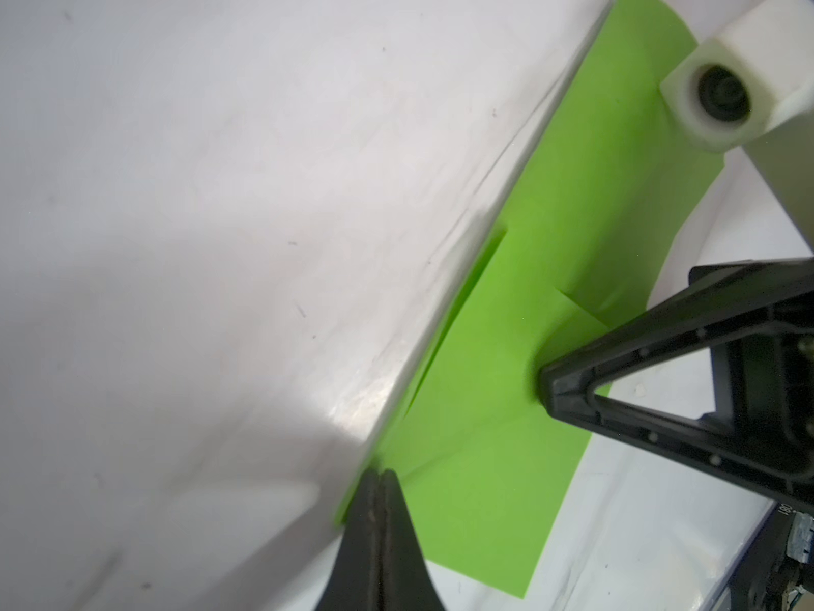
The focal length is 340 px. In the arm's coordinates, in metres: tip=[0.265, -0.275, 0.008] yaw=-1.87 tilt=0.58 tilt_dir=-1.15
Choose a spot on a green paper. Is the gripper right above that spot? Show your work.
Green paper: pixel (612, 185)
Going straight down, the gripper lands at: (368, 486)
Gap right in the image: about 0.103 m
Gap up in the image: about 0.087 m
Image right, in the arm's axes = (cos(yaw), sin(yaw)) = (cos(-1.87), sin(-1.87)) = (-0.295, -0.956)
Image up, in the arm's axes = (-sin(yaw), cos(yaw)) = (0.956, -0.295)
Move = gap right * image right + gap up * image up = 0.103 * (-0.295, -0.956) + 0.087 * (0.956, -0.295) = (0.053, -0.124) m
New position = tip + move = (0.265, -0.275) + (0.053, -0.124) = (0.318, -0.399) m
Distance to move = sqrt(0.053^2 + (-0.124)^2) = 0.135 m
Lined up (within 0.02 m)? 0.135 >= 0.02, so no
